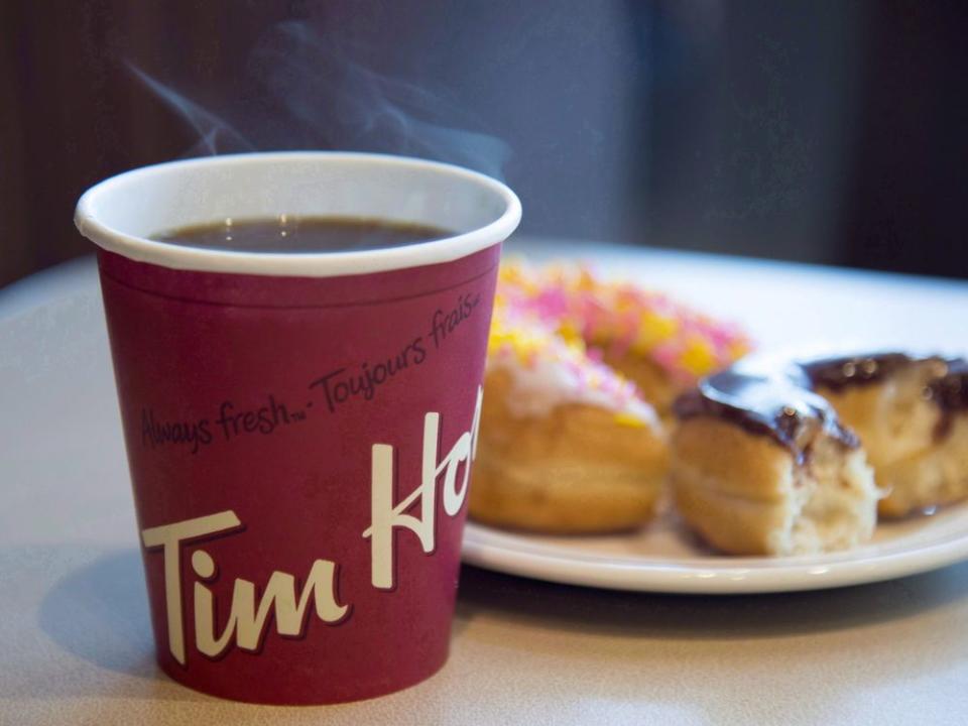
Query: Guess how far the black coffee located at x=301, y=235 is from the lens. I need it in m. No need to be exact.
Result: 0.43
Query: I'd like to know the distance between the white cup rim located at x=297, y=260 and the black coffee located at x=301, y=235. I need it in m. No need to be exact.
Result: 0.05
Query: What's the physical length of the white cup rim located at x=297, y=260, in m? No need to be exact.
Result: 0.09
